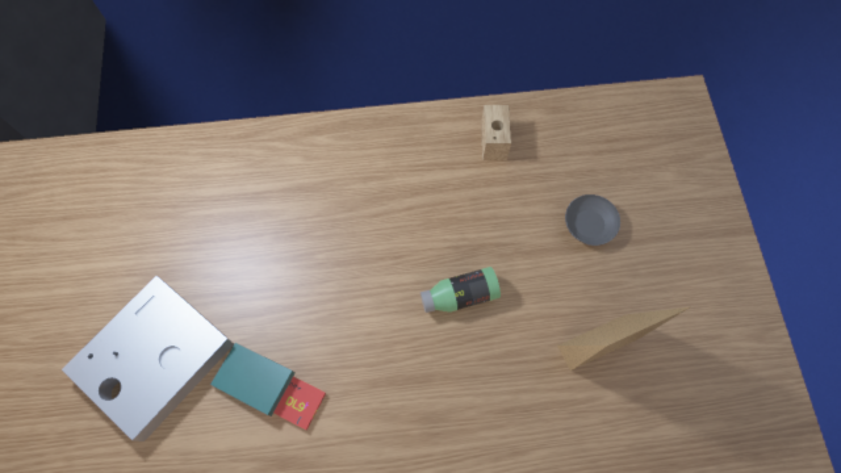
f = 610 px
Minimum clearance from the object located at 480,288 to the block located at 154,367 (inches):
10.6
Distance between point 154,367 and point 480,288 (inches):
17.7
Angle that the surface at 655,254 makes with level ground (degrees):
0
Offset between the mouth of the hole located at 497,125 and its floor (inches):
0.9
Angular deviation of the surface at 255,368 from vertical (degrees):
80
